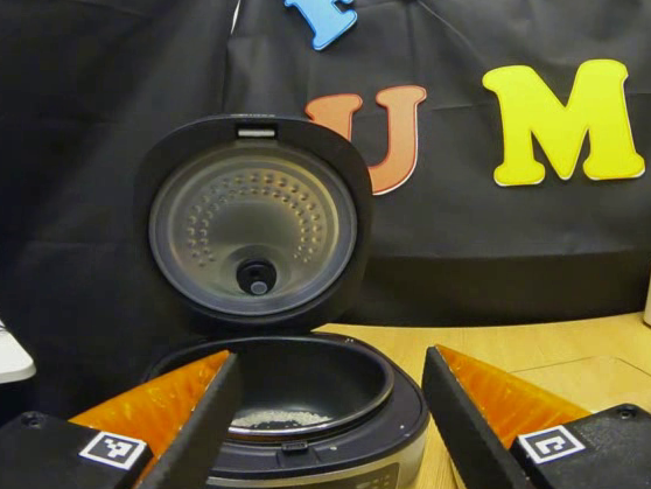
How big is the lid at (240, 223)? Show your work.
Physical size ≈ 20.2 cm
Edges: (146, 228), (369, 218)
Apparent size = √((369 − 146)² + (228 − 218)²) = 223 px
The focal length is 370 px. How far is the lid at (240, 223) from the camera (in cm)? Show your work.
Distance = focal length × physical size / apparent size = 370 × 20.2 / 223 = 33.5 cm
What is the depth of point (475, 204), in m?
0.72
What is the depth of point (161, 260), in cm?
30.7
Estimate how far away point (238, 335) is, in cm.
35.1
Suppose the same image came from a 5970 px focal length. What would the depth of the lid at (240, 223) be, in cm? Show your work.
Distance = focal length × physical size / apparent size = 5970 × 20.2 / 223 = 540.8 cm
